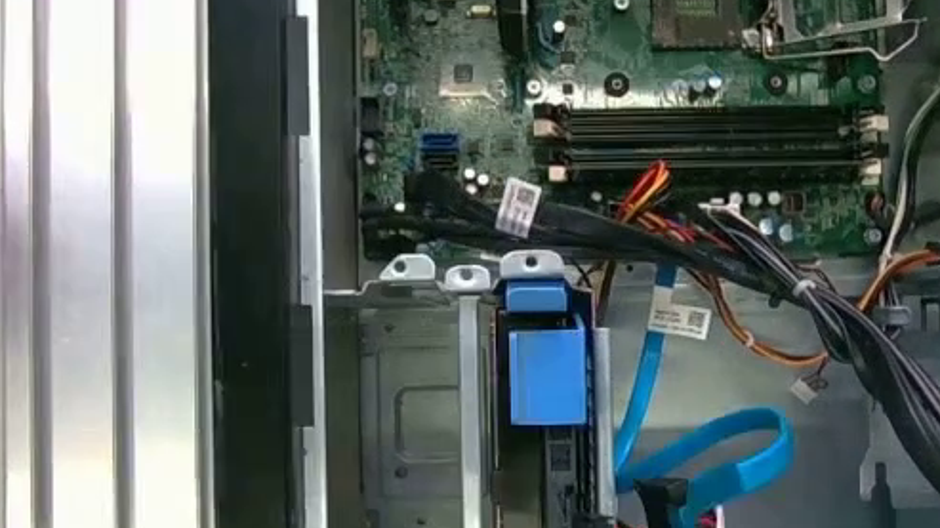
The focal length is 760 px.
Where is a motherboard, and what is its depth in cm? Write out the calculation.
Pixel: (590, 8)
Edge pixels: (361, 46), (872, 46)
Span in the image = 872 - 361 = 511 px
True span ≈ 23.4 cm
Depth = focal length × true span / span in the image = 760 × 23.4 / 511 = 34.8 cm
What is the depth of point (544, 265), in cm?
20.8
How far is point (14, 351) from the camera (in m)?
0.36
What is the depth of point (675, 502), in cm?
18.7
